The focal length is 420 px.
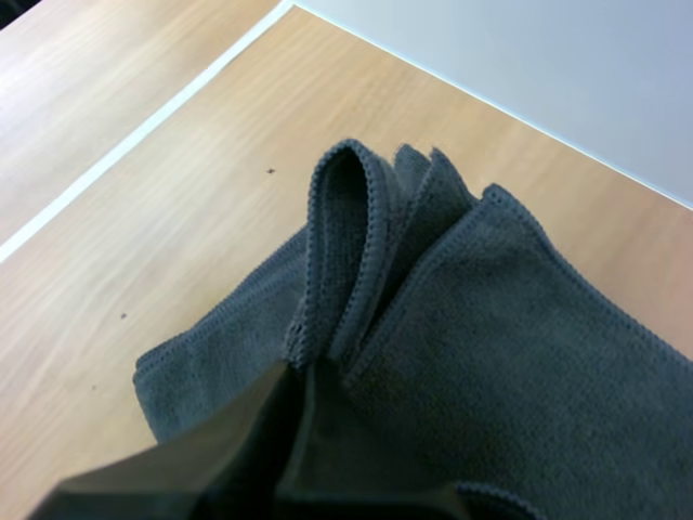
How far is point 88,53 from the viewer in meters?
0.347

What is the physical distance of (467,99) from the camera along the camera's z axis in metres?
0.262

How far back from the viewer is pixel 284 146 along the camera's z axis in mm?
274

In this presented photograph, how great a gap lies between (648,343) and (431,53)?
7.89 inches

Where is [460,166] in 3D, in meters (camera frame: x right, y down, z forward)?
(0.065, -0.057, 0.245)

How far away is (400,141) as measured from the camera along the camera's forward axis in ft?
0.853

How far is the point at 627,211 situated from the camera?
0.218 metres

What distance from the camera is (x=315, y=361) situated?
0.116 meters

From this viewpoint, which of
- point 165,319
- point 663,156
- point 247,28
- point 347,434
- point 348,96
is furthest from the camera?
point 247,28

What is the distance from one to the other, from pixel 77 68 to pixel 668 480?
0.463 metres

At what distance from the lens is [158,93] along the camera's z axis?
314mm

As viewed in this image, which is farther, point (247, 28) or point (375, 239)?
point (247, 28)

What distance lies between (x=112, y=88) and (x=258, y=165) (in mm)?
156

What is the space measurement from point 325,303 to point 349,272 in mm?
11

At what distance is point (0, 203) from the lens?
0.297m

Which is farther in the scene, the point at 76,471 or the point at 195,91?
the point at 195,91

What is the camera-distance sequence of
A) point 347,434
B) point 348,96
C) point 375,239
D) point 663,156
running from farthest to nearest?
point 348,96
point 663,156
point 375,239
point 347,434

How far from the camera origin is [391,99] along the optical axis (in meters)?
0.274

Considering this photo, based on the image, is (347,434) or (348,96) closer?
(347,434)

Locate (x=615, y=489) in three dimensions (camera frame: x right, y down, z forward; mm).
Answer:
(107, 90, 167)

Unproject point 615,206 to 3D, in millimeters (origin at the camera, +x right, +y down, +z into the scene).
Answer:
(141, -31, 220)

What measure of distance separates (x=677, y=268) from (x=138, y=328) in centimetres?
28.6

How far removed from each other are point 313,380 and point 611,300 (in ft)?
0.553
